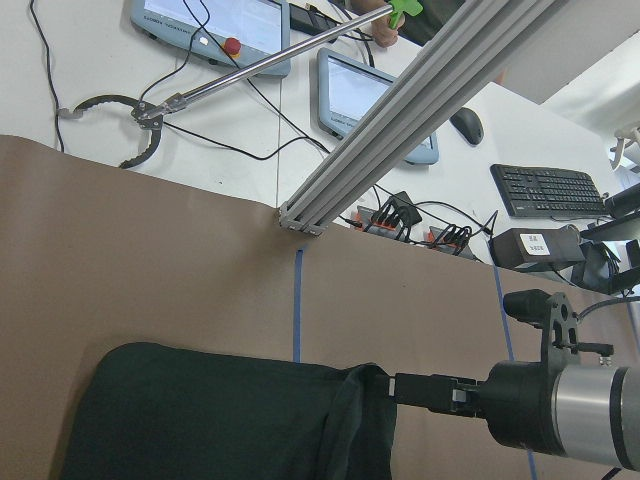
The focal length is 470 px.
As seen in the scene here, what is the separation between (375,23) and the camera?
111.3 cm

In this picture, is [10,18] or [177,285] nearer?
[177,285]

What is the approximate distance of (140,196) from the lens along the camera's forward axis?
57.6 cm

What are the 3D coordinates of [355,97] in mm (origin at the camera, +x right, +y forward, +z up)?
(75, 991, 310)

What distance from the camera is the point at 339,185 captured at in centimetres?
56.5

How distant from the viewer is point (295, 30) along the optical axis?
1.030 metres

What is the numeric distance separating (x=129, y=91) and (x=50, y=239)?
1.156 feet

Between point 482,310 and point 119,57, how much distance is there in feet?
2.445

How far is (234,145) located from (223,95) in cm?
10.8

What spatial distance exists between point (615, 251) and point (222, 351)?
1.136 meters

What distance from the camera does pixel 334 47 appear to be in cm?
107.1

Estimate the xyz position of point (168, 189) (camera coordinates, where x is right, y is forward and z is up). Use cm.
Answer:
(-19.5, 59.8, 6.8)

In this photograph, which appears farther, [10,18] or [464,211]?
[464,211]

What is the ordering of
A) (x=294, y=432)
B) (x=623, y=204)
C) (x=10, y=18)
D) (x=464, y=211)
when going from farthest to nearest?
1. (x=623, y=204)
2. (x=464, y=211)
3. (x=10, y=18)
4. (x=294, y=432)

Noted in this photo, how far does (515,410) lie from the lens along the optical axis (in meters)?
0.384

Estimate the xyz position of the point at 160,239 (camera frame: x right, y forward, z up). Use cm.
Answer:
(-19.4, 56.5, 0.4)

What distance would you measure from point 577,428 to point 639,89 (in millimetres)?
2366

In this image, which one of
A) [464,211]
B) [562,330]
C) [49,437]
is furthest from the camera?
[464,211]

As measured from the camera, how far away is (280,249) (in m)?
0.643

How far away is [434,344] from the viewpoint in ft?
2.327

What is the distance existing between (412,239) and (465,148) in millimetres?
377

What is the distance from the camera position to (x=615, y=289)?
1.136 meters

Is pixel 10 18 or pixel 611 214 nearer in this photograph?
pixel 10 18
